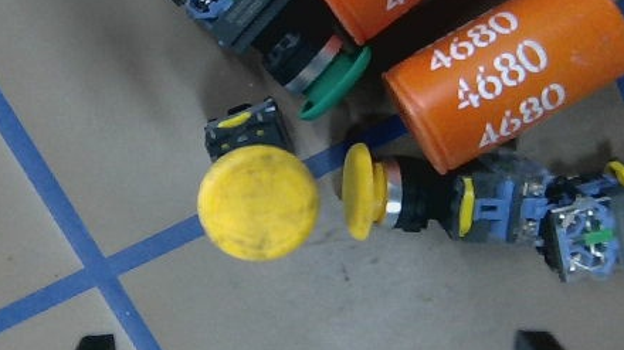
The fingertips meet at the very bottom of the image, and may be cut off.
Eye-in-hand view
How much does the wrist need to advance for the fingertips to be even with the yellow-capped button at [258, 203]?
A: 5cm
B: 47cm
C: 22cm
D: 10cm
Answer:
A
whats the distance gripper tips -> the orange cylinder at [558, 41]
A: 6cm
B: 14cm
C: 4cm
D: 9cm
Answer:
B
What lateral and vertical jog brings the TCP onto the line toward the yellow-capped button at [258, 203]?
A: left by 2cm, down by 2cm
B: left by 2cm, up by 2cm
Answer:
B
